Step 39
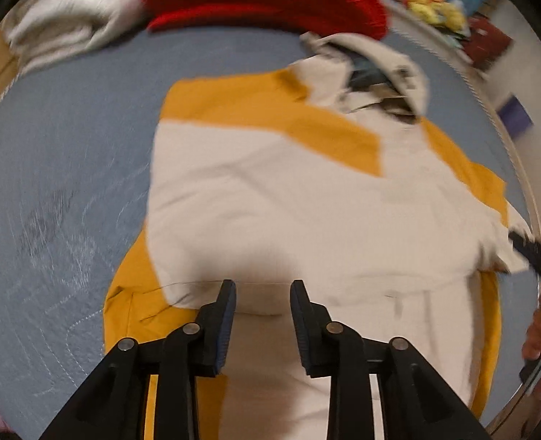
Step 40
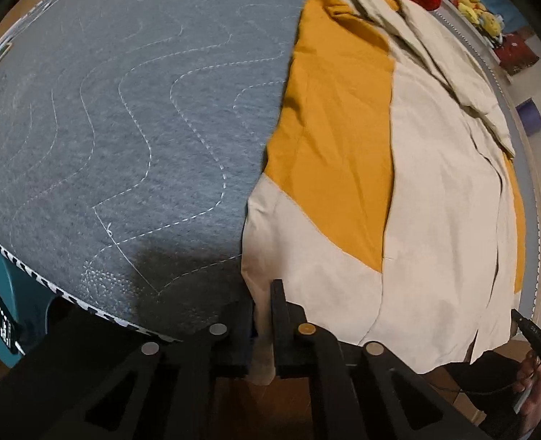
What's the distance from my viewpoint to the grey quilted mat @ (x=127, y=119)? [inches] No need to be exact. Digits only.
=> 4
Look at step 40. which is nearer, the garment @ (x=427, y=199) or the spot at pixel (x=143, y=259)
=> spot at pixel (x=143, y=259)
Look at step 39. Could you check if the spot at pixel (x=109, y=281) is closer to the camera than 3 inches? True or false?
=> False
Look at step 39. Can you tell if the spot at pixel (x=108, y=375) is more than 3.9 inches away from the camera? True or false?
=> False
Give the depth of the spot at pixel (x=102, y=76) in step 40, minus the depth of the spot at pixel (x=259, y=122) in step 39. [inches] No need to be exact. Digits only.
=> -5
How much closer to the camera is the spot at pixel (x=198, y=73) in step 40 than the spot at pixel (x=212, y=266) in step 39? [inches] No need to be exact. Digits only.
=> 2
